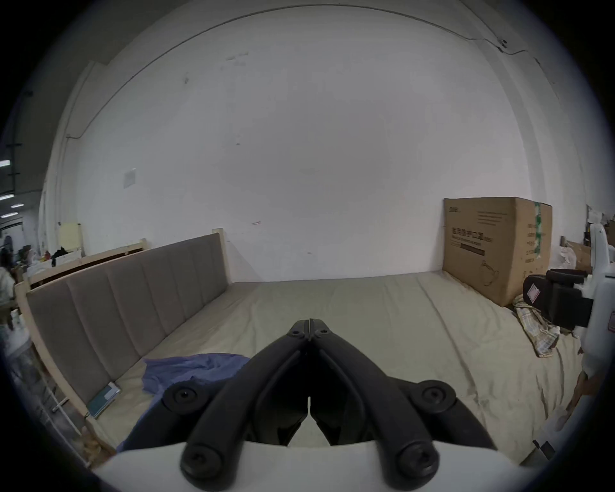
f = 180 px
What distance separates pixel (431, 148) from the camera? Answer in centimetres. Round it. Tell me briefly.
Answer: Measured from the camera, pixel (431, 148) is 93 centimetres away.
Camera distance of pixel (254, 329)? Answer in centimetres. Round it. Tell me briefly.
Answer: Looking through the camera, pixel (254, 329) is about 64 centimetres away.
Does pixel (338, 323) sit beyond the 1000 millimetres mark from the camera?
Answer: No.
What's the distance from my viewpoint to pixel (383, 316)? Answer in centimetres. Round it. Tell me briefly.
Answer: The camera sees pixel (383, 316) at a depth of 65 centimetres.
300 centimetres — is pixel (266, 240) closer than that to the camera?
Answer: Yes.
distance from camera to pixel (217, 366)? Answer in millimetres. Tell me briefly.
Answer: From the lens, pixel (217, 366) is about 414 millimetres away.
